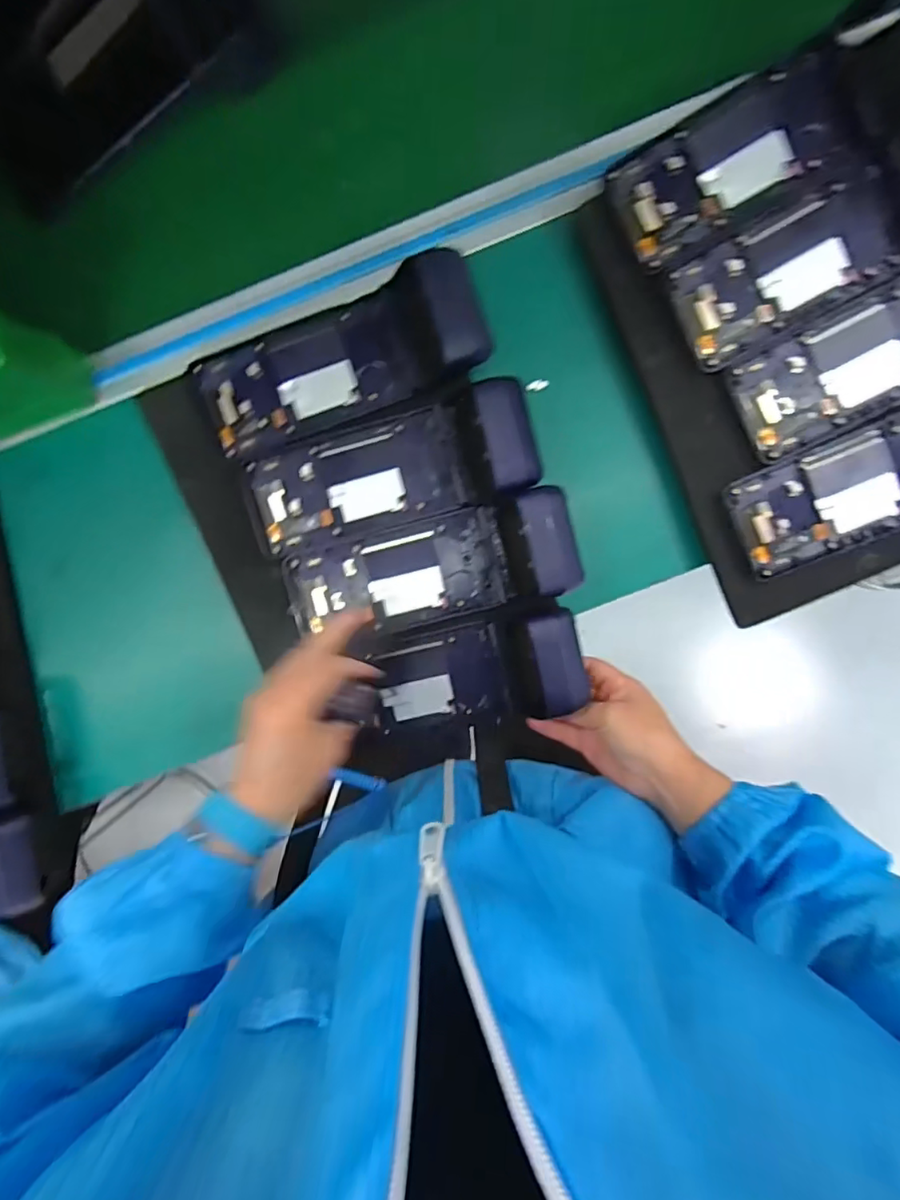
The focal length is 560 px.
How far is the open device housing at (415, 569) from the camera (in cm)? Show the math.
Edges: (290, 607), (574, 535)
Real span ≈ 22.1 cm
Apparent span = √((574 - 290)² + (607 - 535)²) = 293 px
Depth = focal length × real span / apparent span = 560 × 22.1 / 293 = 42.2 cm
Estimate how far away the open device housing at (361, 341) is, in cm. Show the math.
Edges: (215, 430), (479, 297)
Real span ≈ 21.7 cm
Apparent span = √((479 - 215)² + (430 - 297)²) = 296 px
Depth = focal length × real span / apparent span = 560 × 21.7 / 296 = 41.1 cm
